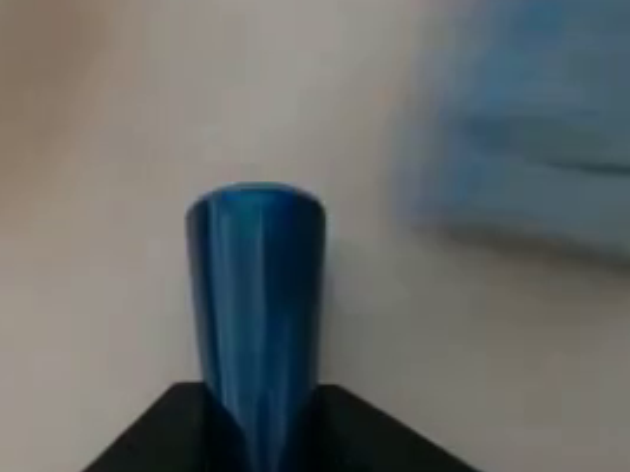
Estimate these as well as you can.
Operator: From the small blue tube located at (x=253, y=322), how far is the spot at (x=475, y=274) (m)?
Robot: That's roughly 0.04m.
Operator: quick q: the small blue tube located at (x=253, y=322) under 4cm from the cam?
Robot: no
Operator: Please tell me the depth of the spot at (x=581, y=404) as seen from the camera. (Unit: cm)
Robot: It's roughly 11cm from the lens.
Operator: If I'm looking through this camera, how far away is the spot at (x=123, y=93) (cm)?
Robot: Roughly 13cm from the viewpoint.
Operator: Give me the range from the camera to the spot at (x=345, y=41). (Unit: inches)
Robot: 5in from the camera.
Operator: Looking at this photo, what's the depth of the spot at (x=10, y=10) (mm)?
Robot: Around 137mm.
